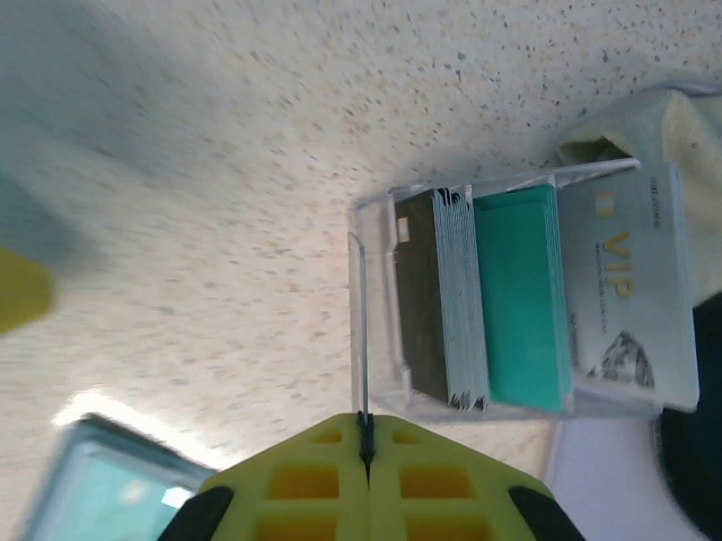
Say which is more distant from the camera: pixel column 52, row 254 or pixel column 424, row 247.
pixel column 52, row 254
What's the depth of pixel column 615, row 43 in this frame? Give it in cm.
approx. 23.6 cm
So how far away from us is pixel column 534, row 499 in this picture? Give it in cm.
approx. 6.0 cm
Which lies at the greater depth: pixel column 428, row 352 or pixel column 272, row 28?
pixel column 272, row 28
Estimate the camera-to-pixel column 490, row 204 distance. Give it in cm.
approx. 19.3 cm
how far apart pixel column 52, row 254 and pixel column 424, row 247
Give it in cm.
approx. 19.8 cm
